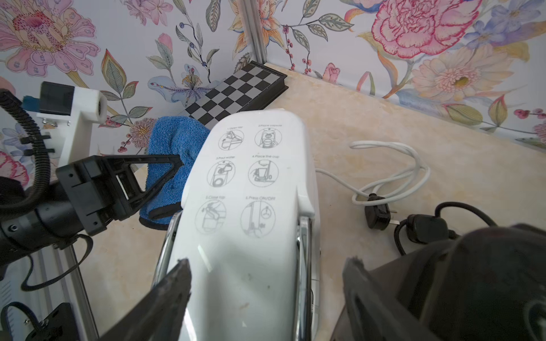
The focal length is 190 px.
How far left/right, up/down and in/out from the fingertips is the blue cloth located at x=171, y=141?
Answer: left: 11.9 cm; up: 0.6 cm; forward: 15.7 cm
